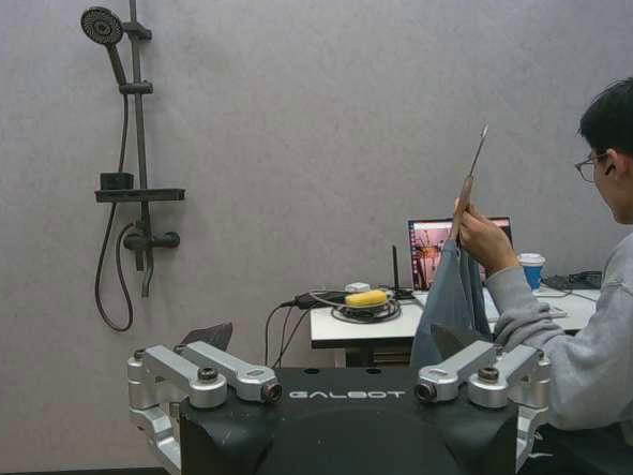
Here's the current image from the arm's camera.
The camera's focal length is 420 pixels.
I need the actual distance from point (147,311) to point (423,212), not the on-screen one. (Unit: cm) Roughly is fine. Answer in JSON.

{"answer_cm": 108}

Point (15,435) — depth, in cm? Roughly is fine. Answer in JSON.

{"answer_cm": 159}

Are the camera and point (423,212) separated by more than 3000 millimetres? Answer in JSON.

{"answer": false}

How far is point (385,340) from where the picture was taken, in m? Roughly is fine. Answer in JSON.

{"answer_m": 1.04}

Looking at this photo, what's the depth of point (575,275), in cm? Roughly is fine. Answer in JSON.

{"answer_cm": 151}

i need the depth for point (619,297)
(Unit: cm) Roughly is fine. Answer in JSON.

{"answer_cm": 60}

